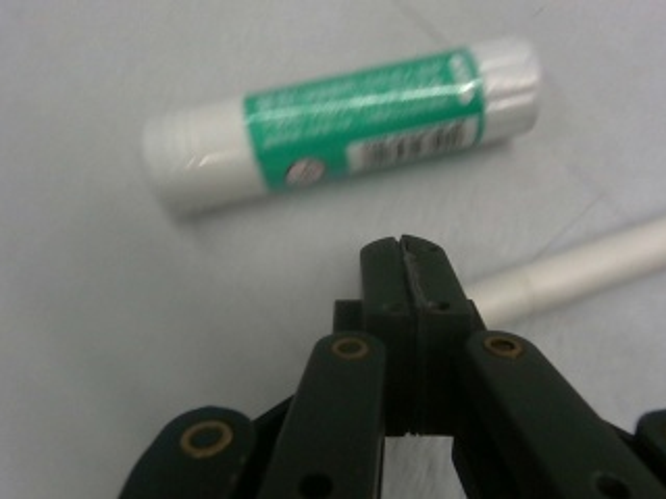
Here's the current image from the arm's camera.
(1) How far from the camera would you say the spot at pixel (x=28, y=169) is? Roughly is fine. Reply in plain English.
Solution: The photo places the spot at pixel (x=28, y=169) at a depth of 14 cm.
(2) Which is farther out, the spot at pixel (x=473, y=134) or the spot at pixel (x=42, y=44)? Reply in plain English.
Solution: Comparing how far the spot at pixel (x=473, y=134) and the spot at pixel (x=42, y=44) are from the camera, the farther is the spot at pixel (x=42, y=44).
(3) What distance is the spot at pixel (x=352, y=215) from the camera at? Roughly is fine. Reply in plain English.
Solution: The camera sees the spot at pixel (x=352, y=215) at a depth of 13 cm.
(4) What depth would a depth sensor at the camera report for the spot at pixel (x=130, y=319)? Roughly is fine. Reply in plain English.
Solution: From the lens, the spot at pixel (x=130, y=319) is about 13 cm away.
